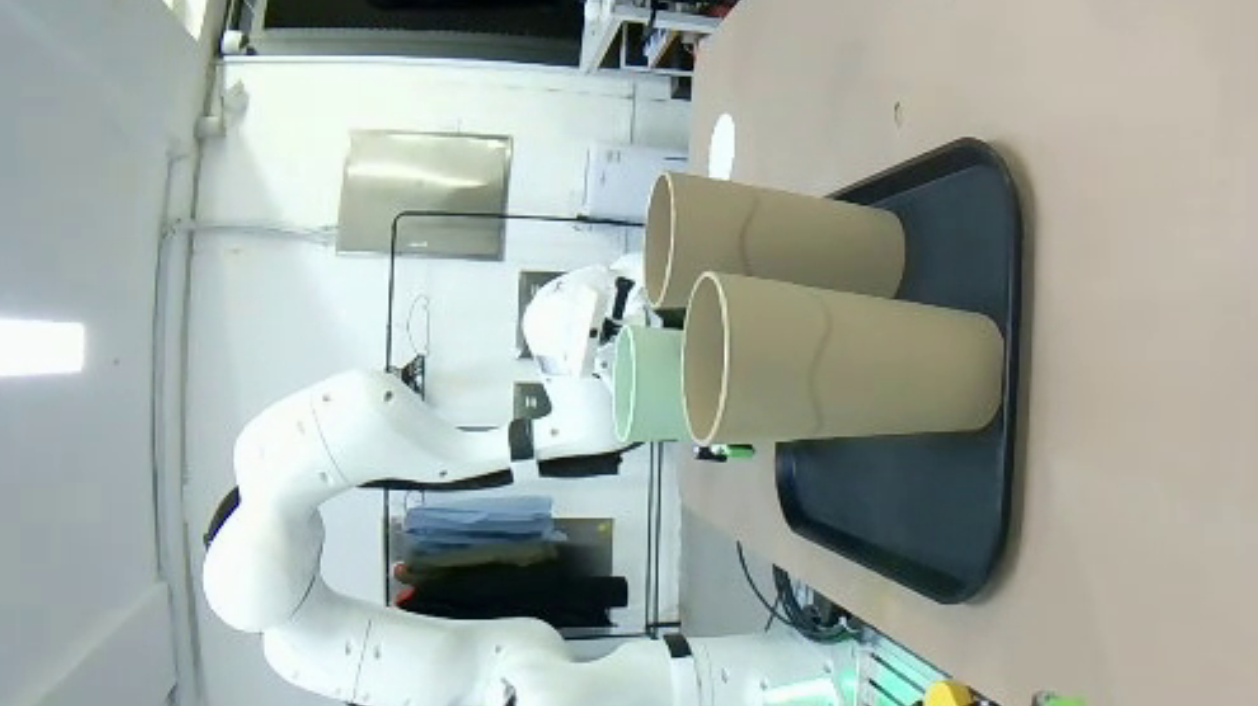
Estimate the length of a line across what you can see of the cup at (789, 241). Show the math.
True size ≈ 16.9 cm
Edges: (646, 241), (903, 241)
Apparent size = 903 − 646 = 257 px
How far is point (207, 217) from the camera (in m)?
3.830
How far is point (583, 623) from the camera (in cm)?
421.7
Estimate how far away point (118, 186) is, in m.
2.981
